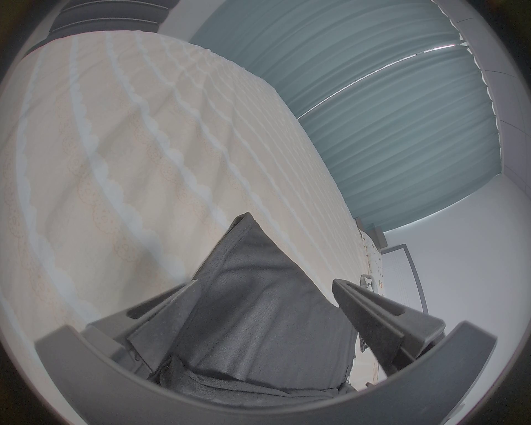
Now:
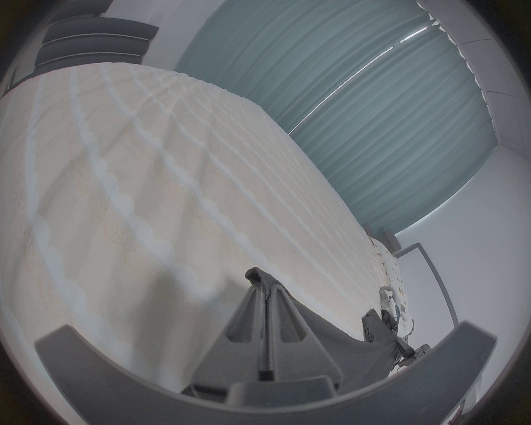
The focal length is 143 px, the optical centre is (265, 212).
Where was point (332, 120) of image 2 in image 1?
[342, 112]
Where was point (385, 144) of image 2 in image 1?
[389, 144]
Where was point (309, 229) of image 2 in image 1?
[305, 205]
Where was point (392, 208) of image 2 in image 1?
[386, 207]
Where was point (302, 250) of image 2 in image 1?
[297, 218]
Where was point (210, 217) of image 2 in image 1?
[234, 177]
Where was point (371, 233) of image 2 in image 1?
[361, 227]
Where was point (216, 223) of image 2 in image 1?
[239, 182]
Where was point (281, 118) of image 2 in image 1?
[293, 101]
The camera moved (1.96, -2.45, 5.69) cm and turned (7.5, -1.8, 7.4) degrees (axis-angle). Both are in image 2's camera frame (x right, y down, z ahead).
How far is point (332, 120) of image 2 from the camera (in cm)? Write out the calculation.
In image 1: (342, 112)
Lens distortion: too large to triangulate
Depth by eye: about 107.3 cm
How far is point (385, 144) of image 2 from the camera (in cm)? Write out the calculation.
In image 1: (389, 144)
Lens distortion: too large to triangulate
Depth by eye: about 100.8 cm
